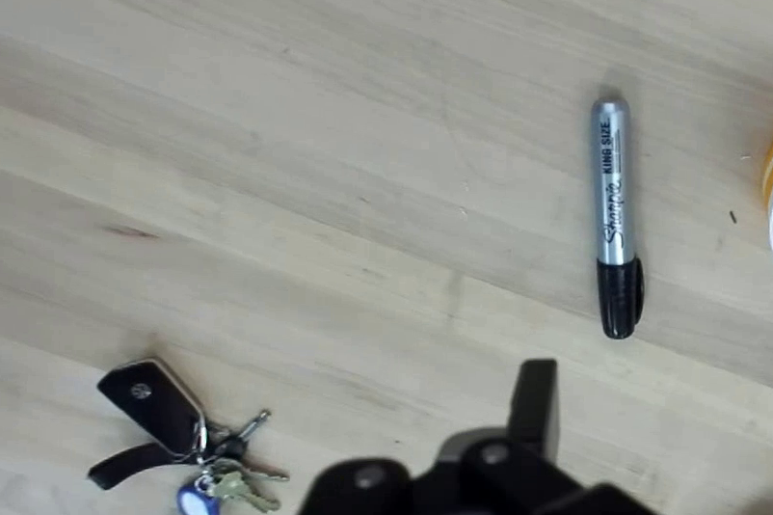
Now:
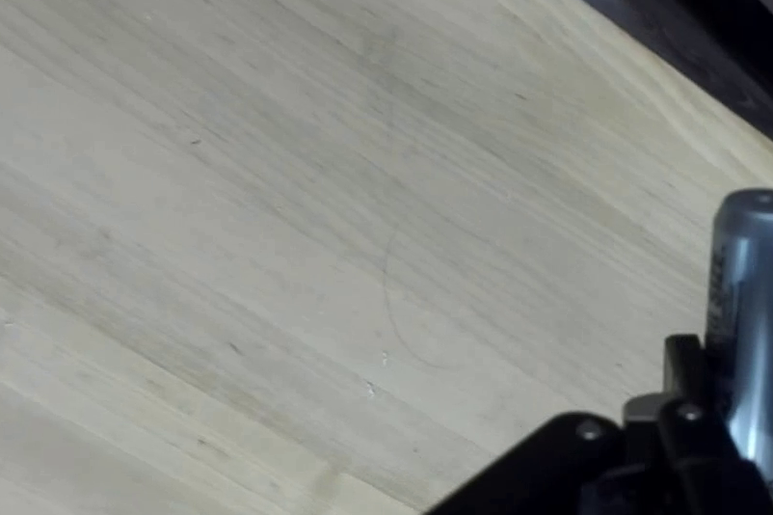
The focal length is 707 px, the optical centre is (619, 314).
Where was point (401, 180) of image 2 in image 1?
[435, 41]
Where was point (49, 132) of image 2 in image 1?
[194, 69]
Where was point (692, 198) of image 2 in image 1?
out of view
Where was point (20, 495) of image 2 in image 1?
[271, 323]
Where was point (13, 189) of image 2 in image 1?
[189, 117]
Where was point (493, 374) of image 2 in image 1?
[549, 182]
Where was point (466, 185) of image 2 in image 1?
[485, 31]
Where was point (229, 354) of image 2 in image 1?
[361, 205]
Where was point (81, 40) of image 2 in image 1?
out of view
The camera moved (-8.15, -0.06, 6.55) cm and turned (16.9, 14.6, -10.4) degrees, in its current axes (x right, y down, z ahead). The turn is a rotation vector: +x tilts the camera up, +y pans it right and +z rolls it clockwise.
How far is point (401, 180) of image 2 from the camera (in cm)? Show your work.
Same point in image 1: (435, 41)
Lens distortion: small
Corrected for the turn = (435, 41) rotated by (-16.9, -14.6, 10.4) degrees = (284, 203)
Disparity in x = 284 - 401 = -117 px
Pixels from centre = 284 - 619 = -335 px
Depth = (focal length × move right - pixels from centre × move ahead) / disparity = (707 × (-8.15) - (-335) × 6.55) / (-117) = (-5762.05 - (-2194.25)) / (-117) = -3567.8 / (-117) = 30.5 cm
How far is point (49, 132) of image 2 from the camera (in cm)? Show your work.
Same point in image 1: (194, 69)
Lens distortion: small
Corrected for the turn = (194, 69) rotated by (-16.9, -14.6, 10.4) degrees = (-8, 164)
Disparity in x = -8 - 49 = -57 px
Pixels from centre = -8 - 619 = -627 px
Depth = (focal length × move right - pixels from centre × move ahead) / disparity = (707 × (-8.15) - (-627) × 6.55) / (-57) = (-5762.05 - (-4106.85)) / (-57) = -1655.2 / (-57) = 29.0 cm
